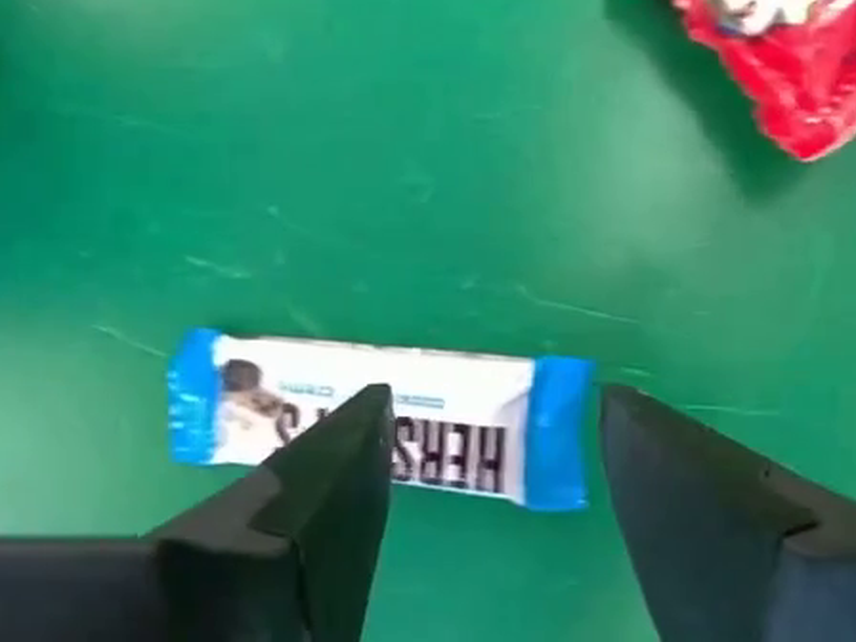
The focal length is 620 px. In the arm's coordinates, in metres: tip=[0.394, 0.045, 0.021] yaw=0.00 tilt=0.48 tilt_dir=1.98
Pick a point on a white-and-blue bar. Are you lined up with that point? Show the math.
White-and-blue bar: at (463, 434)
Spot straight below the gripper: (519, 405)
Gap right in the image: about -0.013 m
Gap up in the image: about -0.007 m
Image right, in the arm's axes = (cos(yaw), sin(yaw)) = (cos(0.00), sin(0.00)) = (1.000, 0.000)
Image up, in the arm's axes = (-sin(yaw), cos(yaw)) = (0.000, 1.000)
Move = gap right * image right + gap up * image up = -0.013 * (1.000, 0.000) + (-0.007) * (0.000, 1.000) = (-0.013, -0.007) m
New position = tip + move = (0.394, 0.045) + (-0.013, -0.007) = (0.381, 0.038) m
Distance to move = sqrt((-0.013)^2 + (-0.007)^2) = 0.015 m
Lined up (within 0.02 m)? 0.015 < 0.02, so yes
